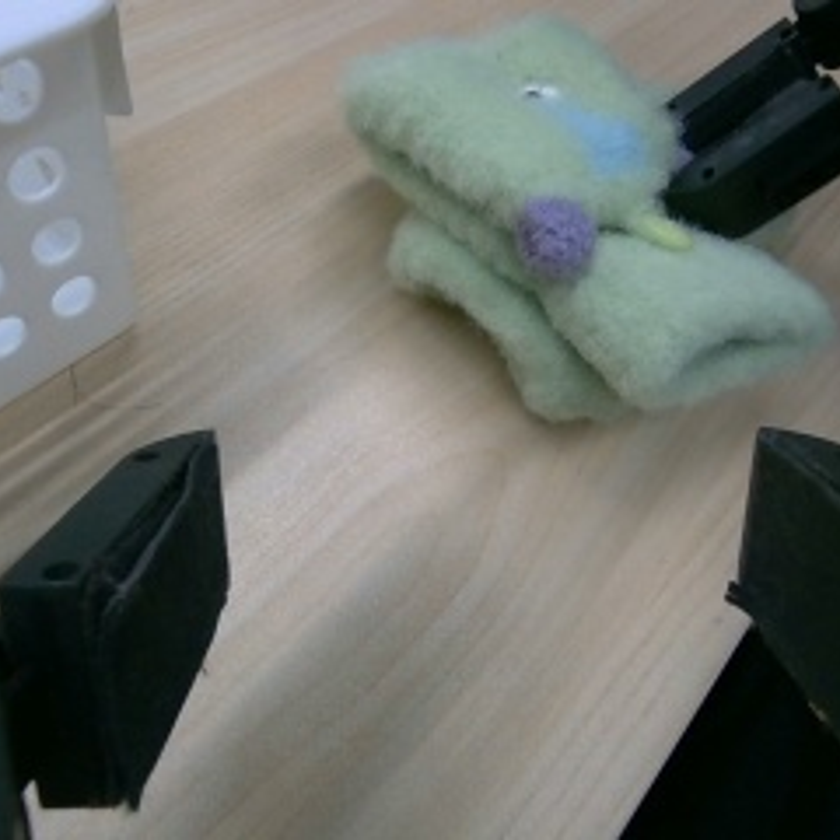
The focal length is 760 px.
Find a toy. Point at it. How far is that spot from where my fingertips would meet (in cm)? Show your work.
Where the fingertips would meet: pixel (491, 470), depth ≈ 11.4 cm
Toy: pixel (579, 211), depth ≈ 14.5 cm
Forward = object depth - fingertip depth = 14.5 - 11.4 = 3.1 cm
Right of the fingertips ≈ 1.9 cm
Down from the fingertips ≈ -4.7 cm
Distance = √(forward² + right² + down²) = √(3.1² + 1.9² + (-4.7)²) = 5.9 cm
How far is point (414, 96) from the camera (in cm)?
15.6
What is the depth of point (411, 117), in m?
0.155
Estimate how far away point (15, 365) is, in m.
0.145
